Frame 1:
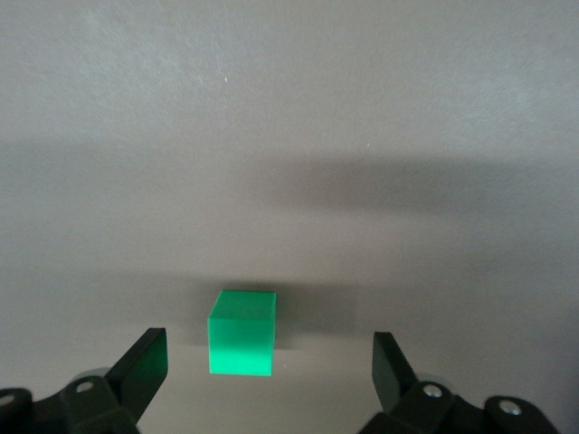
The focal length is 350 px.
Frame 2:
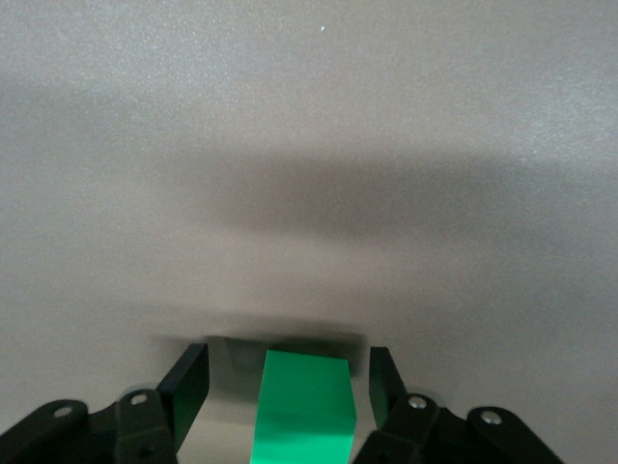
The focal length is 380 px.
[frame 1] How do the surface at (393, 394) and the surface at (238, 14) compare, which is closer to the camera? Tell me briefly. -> The closer one is the surface at (393, 394).
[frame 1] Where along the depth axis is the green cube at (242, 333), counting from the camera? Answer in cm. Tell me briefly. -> About 18.5 cm.
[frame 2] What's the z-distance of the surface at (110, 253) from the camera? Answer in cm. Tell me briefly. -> 13.9 cm from the camera.
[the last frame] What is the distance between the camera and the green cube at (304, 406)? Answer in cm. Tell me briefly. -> It's about 12.6 cm away.
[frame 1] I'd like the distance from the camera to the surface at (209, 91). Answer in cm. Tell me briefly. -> 18.4 cm or so.
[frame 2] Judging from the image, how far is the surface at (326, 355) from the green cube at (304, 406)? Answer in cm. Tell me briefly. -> Looks like 3.1 cm.
